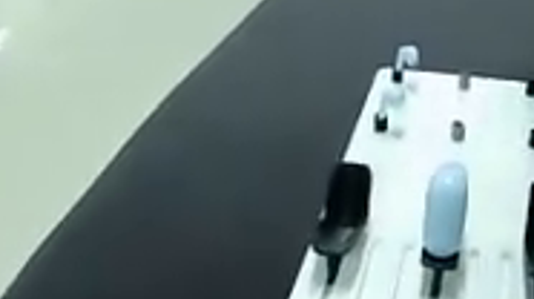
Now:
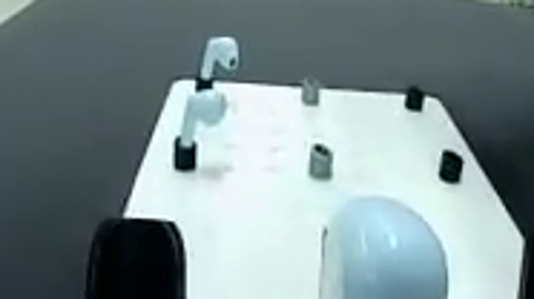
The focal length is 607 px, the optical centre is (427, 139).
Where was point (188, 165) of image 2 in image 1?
[382, 128]
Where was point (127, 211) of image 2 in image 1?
[344, 158]
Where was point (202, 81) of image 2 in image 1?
[395, 73]
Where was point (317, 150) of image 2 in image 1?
[455, 124]
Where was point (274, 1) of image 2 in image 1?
out of view
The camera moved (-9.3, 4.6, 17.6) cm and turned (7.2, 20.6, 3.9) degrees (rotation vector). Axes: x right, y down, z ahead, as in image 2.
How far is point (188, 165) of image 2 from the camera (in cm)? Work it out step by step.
Same point in image 1: (382, 128)
Lens distortion: too large to triangulate
Depth by eye ≈ 24.5 cm
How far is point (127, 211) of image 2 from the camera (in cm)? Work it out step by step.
Same point in image 1: (344, 158)
Lens distortion: too large to triangulate
Depth by eye ≈ 21.4 cm
